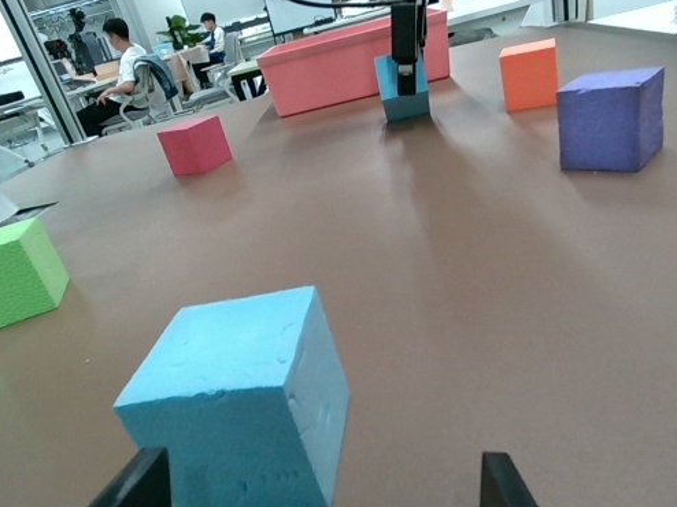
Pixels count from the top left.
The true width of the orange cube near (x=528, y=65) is 2.4 inches.
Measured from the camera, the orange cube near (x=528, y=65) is 23.2 inches away.
